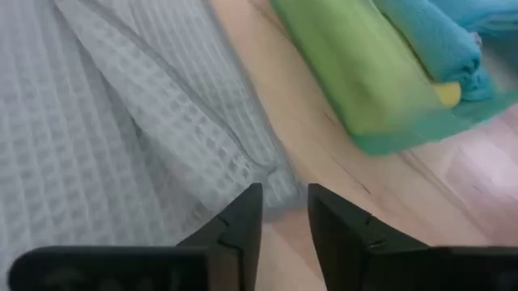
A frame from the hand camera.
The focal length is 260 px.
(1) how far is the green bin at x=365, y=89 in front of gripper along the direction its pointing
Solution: About 6.9 cm.
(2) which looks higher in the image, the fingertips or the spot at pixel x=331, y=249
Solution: The fingertips.
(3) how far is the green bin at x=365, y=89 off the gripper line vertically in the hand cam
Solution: Up 3.2 cm.
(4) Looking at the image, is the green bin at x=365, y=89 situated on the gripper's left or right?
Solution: Right.
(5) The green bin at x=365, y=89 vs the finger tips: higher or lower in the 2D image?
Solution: Higher.
